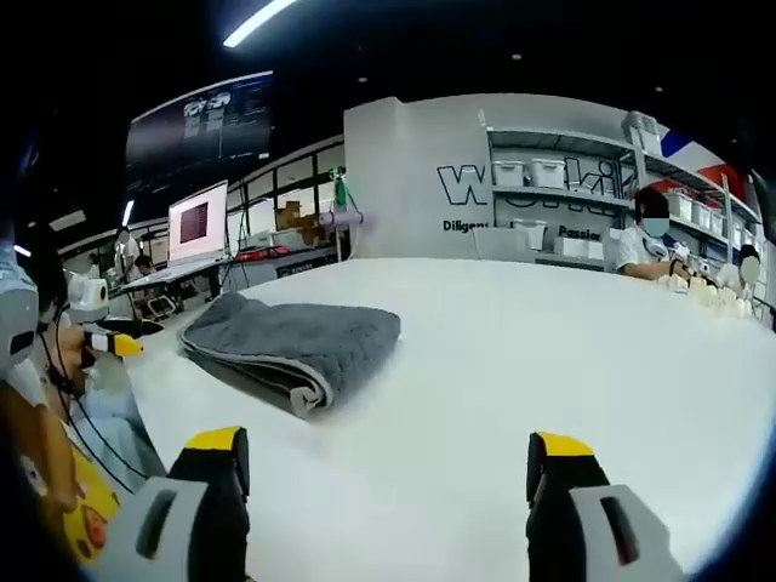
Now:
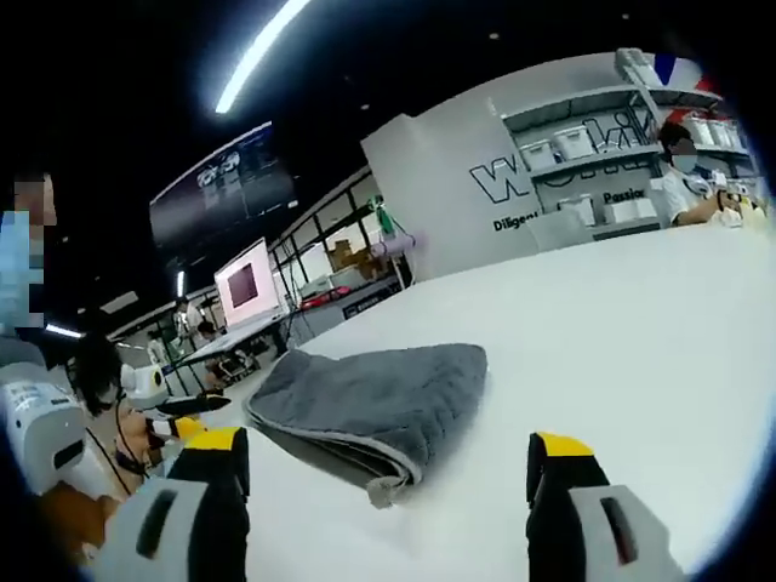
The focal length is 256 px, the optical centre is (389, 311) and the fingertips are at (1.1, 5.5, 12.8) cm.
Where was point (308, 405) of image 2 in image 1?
[242, 337]
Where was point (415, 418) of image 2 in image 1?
[334, 353]
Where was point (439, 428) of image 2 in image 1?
[352, 364]
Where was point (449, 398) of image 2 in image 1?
[363, 344]
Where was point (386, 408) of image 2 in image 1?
[311, 343]
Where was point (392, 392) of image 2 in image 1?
[316, 334]
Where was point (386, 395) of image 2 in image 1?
[311, 336]
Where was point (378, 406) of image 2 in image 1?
[305, 342]
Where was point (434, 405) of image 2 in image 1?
[351, 348]
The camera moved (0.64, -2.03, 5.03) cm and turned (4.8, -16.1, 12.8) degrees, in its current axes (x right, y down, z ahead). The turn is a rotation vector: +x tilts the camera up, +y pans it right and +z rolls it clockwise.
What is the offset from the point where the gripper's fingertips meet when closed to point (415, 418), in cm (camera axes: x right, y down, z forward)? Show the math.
In image 1: (334, 353)
Lens distortion: too large to triangulate
Depth by eye ≈ 17.9 cm
Right of the camera ≈ 1.9 cm
Down from the camera ≈ 8.0 cm
Offset = (right, down, depth) - fingertips = (1.9, 8.0, 17.9) - (1.1, 5.5, 12.8) = (0.8, 2.5, 5.1) cm
If I closed now, would that point be between the fingertips? no
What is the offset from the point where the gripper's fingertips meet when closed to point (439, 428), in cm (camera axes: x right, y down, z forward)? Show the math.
In image 1: (352, 364)
Lens distortion: too large to triangulate
Depth by eye ≈ 17.5 cm
Right of the camera ≈ 3.7 cm
Down from the camera ≈ 8.8 cm
Offset = (right, down, depth) - fingertips = (3.7, 8.8, 17.5) - (1.1, 5.5, 12.8) = (2.6, 3.3, 4.7) cm
If I closed now, would that point be between the fingertips? no
